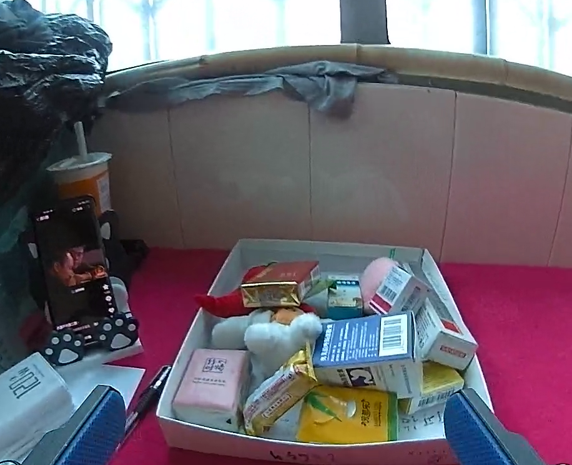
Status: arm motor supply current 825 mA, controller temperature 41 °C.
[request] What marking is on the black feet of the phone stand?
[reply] White paw prints
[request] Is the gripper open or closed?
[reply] Open
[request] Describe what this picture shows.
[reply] A shallow cardboard box full of small packages and soft toys sits on a red cloth between two blue gripper fingers, with a phone on a stand and a drink cup to the left.
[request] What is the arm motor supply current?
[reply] The arm motor supply current is 825 mA.
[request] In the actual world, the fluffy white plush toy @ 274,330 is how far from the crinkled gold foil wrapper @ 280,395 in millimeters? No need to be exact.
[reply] 60 mm
